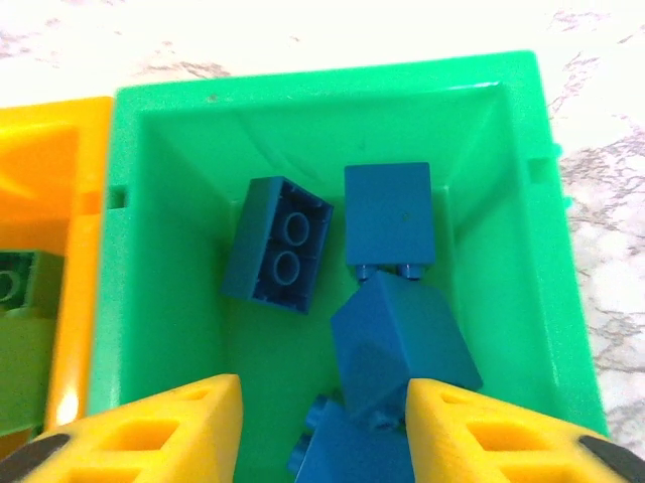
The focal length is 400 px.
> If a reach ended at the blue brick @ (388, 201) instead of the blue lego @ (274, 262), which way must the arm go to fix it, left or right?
Left
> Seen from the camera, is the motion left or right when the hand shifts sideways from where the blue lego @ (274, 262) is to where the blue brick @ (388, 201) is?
Right
